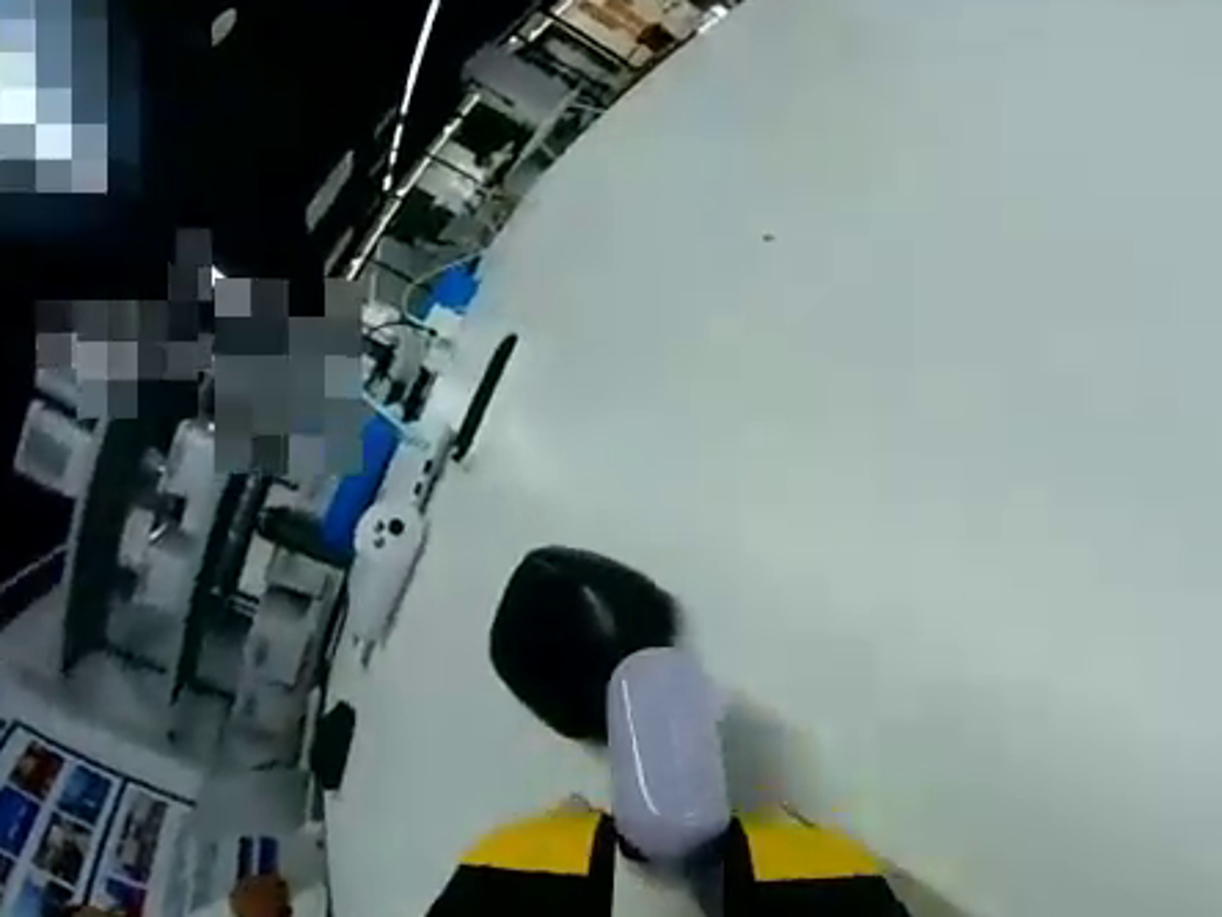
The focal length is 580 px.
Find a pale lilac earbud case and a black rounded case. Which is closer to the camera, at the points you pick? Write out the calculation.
Pale lilac earbud case: at (667, 747), depth ≈ 10.9 cm
Black rounded case: at (568, 640), depth ≈ 16.4 cm
Compare the depths: 10.9 < 16.4
Closer to the camera: pale lilac earbud case
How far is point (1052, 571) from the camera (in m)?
0.091
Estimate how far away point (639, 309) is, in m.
0.286
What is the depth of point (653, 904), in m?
0.133
